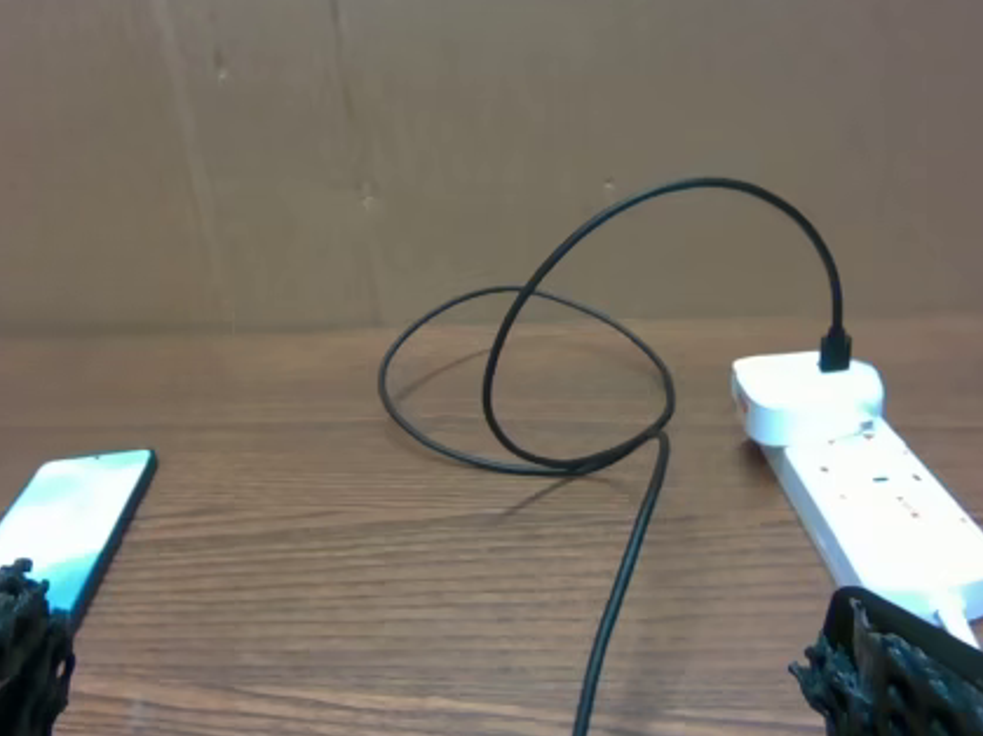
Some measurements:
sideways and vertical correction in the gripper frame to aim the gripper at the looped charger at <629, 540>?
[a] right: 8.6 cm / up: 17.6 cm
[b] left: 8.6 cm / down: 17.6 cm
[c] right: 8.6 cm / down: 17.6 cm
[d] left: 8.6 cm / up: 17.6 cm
[c]

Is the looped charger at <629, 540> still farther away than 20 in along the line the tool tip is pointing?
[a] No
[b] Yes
[a]

